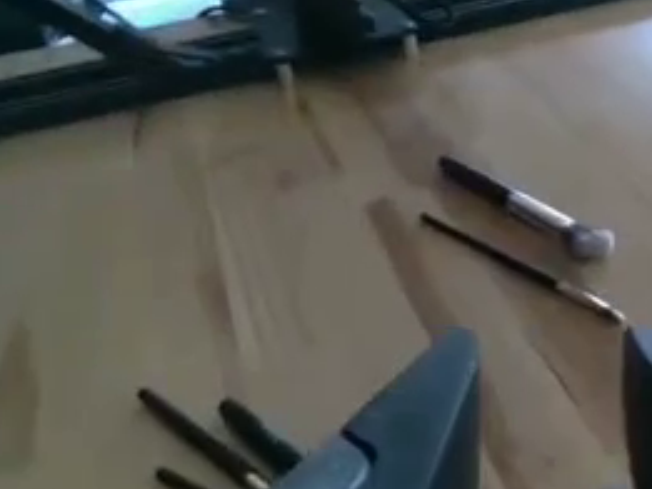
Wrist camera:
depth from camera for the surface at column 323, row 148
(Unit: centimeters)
57.1 cm
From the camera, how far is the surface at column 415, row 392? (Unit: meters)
0.083 m
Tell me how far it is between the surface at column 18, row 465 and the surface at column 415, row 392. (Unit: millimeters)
340 mm
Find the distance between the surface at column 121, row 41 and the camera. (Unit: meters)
0.661 m
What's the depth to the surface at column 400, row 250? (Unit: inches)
18.0 in
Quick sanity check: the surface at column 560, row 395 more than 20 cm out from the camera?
Yes
